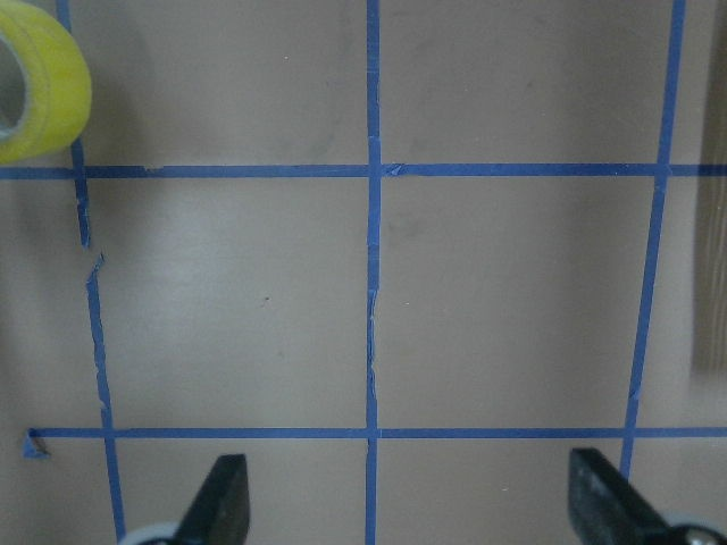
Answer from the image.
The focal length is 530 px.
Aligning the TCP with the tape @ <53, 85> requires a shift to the left.
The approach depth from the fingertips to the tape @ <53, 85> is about 8.2 inches.
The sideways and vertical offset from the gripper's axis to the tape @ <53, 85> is 8.8 inches left and 6.5 inches up.
